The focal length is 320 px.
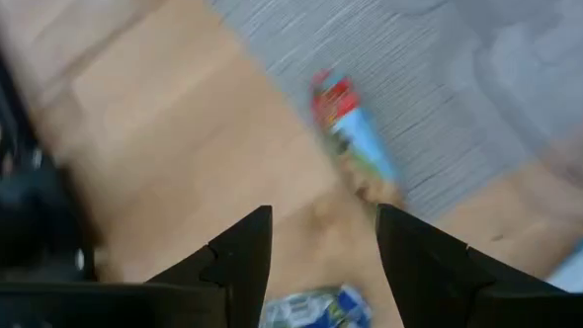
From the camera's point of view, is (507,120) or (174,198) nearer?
(507,120)

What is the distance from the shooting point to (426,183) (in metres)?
0.230

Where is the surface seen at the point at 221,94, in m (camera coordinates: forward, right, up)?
(0.280, -0.061, 0.061)

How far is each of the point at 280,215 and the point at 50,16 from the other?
34.1 centimetres

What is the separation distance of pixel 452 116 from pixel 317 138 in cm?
9.9

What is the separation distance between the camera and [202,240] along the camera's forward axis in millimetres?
267

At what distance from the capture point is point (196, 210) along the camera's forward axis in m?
0.272

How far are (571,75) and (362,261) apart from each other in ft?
0.620

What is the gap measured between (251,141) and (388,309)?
16.4 cm

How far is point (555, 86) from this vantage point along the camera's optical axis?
217 mm

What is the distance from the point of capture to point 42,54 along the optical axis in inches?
13.36

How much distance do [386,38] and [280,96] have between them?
9.5 centimetres

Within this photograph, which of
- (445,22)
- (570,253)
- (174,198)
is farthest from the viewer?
(174,198)

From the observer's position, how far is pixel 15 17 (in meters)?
0.357

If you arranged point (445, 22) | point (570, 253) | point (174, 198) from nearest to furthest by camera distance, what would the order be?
point (570, 253) → point (445, 22) → point (174, 198)

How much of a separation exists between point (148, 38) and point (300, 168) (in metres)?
0.201

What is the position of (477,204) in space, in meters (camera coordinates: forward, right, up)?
(0.221, 0.127, -0.027)

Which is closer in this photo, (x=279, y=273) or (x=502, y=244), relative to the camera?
(x=502, y=244)

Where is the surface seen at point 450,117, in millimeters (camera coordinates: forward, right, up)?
(231, 114, 34)

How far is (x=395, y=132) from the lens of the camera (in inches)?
9.42

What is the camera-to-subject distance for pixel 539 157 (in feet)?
0.705

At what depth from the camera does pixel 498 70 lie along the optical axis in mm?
227

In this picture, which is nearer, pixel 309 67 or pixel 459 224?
pixel 459 224
